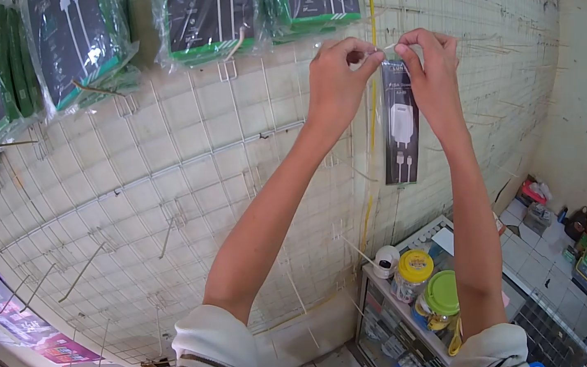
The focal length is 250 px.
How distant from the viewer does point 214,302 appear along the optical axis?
24.1 centimetres

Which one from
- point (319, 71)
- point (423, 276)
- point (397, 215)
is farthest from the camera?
point (397, 215)

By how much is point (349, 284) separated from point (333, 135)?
0.82 m

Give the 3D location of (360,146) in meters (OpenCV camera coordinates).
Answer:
(0.155, -0.085, 0.571)

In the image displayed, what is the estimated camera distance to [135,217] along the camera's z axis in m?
0.42

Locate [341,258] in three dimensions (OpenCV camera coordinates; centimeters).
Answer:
(16.1, 25.6, 82.4)

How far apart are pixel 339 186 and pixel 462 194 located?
38.7 centimetres

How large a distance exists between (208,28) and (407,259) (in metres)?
0.66

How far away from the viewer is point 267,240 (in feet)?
0.82

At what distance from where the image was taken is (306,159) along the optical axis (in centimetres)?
23.2

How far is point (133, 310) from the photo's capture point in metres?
0.52

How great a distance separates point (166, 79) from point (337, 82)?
0.889 feet

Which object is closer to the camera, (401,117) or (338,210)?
(401,117)

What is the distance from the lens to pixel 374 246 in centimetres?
86.8

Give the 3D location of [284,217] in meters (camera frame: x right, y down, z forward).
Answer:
(-0.009, 0.034, 0.251)

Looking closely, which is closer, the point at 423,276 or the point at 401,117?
the point at 401,117

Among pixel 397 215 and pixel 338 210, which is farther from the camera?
pixel 397 215

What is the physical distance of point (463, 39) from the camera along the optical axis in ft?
1.74

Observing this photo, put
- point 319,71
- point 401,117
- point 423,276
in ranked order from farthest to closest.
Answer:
1. point 423,276
2. point 401,117
3. point 319,71

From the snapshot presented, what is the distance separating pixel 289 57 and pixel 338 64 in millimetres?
220

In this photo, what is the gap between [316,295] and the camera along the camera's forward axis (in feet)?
2.86

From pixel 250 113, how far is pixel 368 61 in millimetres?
250

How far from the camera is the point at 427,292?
1.745 ft
